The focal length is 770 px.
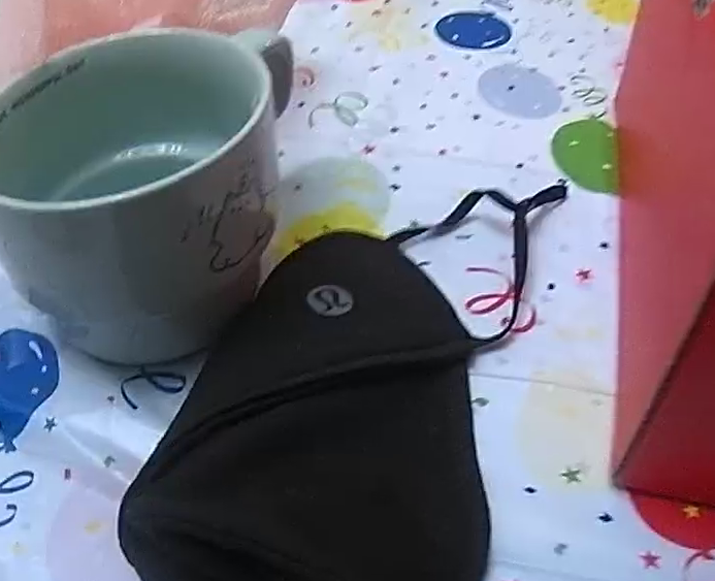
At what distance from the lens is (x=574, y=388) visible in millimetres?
229

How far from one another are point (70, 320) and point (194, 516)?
0.08m

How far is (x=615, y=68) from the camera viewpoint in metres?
0.37

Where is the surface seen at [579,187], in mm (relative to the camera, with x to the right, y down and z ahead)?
(87, -43, 298)

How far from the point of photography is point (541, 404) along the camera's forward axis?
0.23m

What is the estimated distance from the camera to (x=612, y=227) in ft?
0.92

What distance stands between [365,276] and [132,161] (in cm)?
8.8

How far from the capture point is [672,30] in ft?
0.76

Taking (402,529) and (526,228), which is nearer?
(402,529)

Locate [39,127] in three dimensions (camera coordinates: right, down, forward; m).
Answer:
(-0.099, -0.055, 0.226)

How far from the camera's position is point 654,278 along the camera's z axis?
20.3 centimetres

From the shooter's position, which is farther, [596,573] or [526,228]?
[526,228]

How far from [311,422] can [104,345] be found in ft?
0.23

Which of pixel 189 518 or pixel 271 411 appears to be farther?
pixel 271 411

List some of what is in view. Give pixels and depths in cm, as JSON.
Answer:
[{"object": "black face mask", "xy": [322, 443], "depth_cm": 19.4}, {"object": "pale green mug", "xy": [131, 195], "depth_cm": 17.6}]

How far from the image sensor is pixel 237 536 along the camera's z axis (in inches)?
6.13

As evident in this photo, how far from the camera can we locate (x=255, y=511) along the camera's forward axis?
0.17 meters

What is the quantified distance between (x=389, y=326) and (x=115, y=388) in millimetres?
85
